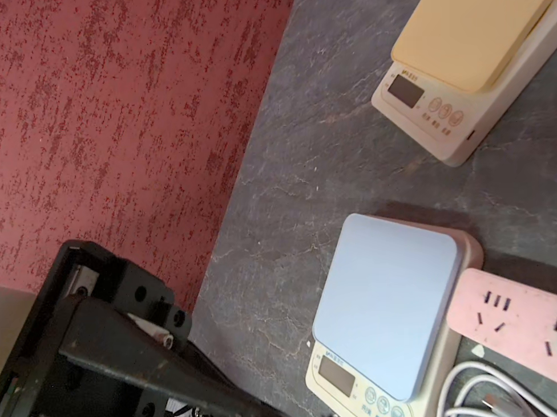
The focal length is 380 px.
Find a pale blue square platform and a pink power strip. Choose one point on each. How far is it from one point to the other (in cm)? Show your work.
Pale blue square platform: at (392, 273), depth ≈ 32.4 cm
Pink power strip: at (507, 314), depth ≈ 24.8 cm
Difference across the image ≈ 4.8 cm
Depth difference = 32.4 - 24.8 = 7.6 cm
Straight-line distance = √(difference across the image² + depth difference²) = √(4.8² + 7.6²) = 9.0 cm
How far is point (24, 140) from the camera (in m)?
0.605
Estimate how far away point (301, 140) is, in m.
0.564
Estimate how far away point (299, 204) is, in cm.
52.6
